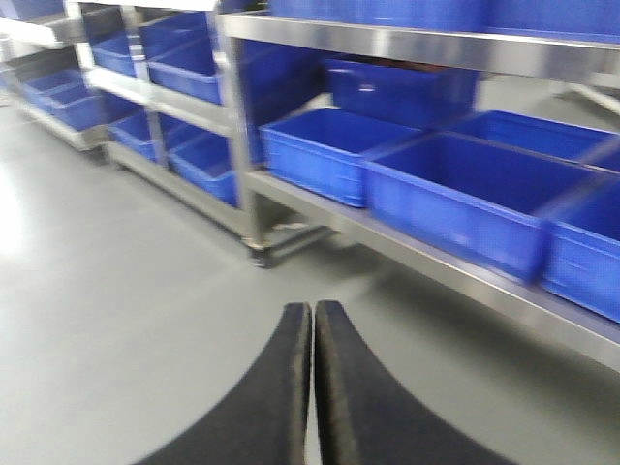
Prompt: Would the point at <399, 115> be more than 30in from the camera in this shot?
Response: Yes.

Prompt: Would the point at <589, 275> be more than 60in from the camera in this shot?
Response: No.

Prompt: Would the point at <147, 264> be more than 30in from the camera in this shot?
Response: Yes.

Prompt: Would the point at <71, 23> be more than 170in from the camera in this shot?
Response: No.

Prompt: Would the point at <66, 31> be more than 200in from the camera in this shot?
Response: No.

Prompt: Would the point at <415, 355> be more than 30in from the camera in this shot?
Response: Yes.

